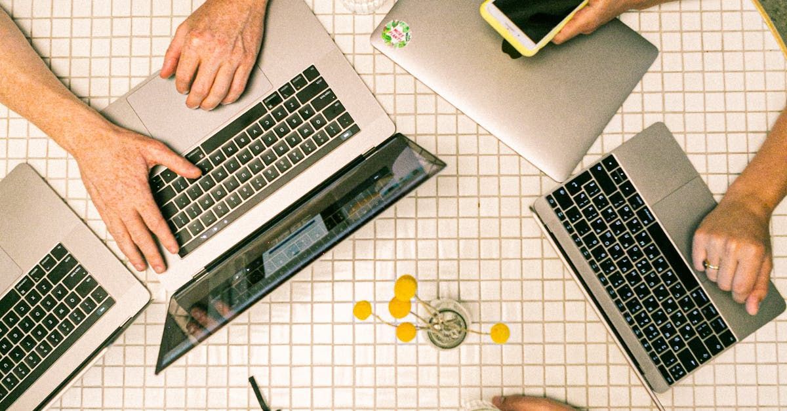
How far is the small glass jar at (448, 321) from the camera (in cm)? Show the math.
Opposite edges: (448, 298), (448, 349)
Physical span ~ 9.5 cm
Span in the image = 349 - 298 = 51 px
Focal length ~ 520 px
Distance from the camera = focal length * physical span / span in the image = 520 * 9.5 / 51 = 96.9 cm
